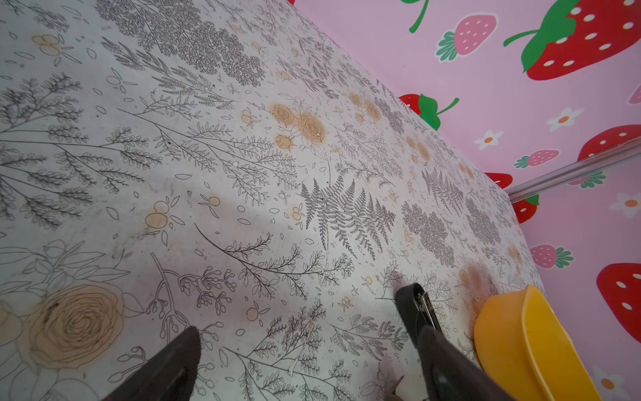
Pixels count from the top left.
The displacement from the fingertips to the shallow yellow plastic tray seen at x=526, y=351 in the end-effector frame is two hundred fifty-one millimetres to the right, one hundred sixty-four millimetres down and ninety-eight millimetres forward.
